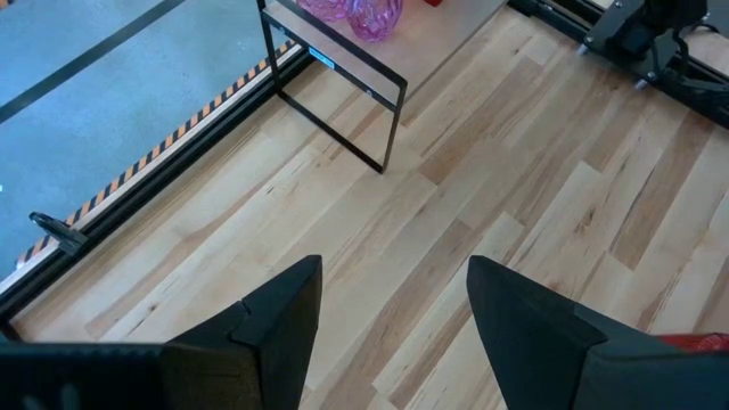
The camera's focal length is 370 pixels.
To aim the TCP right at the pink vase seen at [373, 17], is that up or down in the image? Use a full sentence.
Shift up, then it points at the pink vase seen at [373, 17].
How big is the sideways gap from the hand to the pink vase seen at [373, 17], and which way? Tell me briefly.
0.5cm left, more or less.
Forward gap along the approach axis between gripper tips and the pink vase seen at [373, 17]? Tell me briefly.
Around 32.6cm forward.
